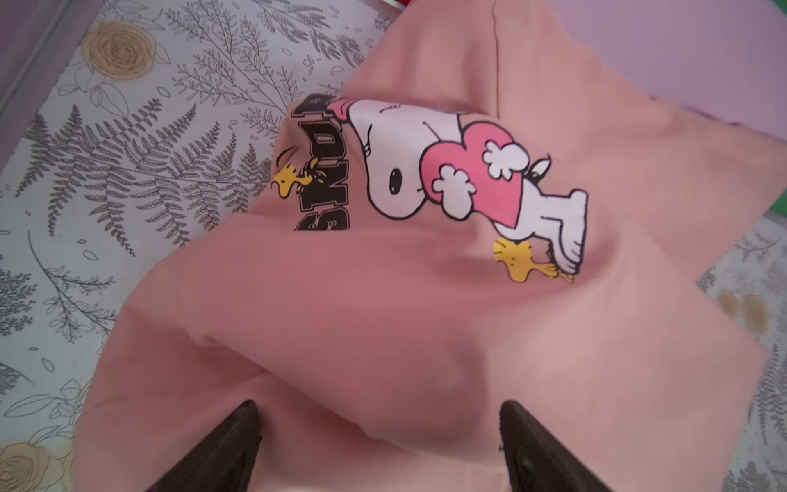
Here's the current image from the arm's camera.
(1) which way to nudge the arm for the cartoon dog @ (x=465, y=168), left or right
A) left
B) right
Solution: B) right
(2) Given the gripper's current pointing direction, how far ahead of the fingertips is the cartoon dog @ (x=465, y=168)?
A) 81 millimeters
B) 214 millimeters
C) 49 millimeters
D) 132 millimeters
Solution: A) 81 millimeters
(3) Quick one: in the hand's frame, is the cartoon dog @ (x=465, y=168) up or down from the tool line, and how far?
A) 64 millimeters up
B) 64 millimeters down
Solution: A) 64 millimeters up
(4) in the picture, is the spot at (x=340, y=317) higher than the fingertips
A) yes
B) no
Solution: A) yes
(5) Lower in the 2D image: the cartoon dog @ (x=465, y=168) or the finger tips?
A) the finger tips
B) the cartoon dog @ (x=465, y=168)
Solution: A) the finger tips
